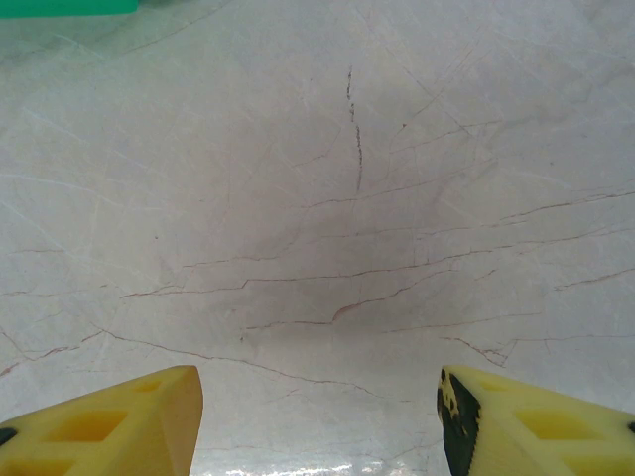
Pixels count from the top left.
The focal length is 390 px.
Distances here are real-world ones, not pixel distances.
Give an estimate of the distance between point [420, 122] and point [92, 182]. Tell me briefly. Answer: Somewhere around 12.8 centimeters.
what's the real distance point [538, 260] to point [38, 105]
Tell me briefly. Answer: approx 20.2 centimeters
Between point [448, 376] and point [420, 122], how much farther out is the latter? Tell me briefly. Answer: by 5.1 centimeters
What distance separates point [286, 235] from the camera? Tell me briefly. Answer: Depth: 14.2 centimeters.
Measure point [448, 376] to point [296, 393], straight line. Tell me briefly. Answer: Best guess: 6.8 centimeters.
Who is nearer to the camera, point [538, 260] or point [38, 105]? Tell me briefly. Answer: Point [538, 260].
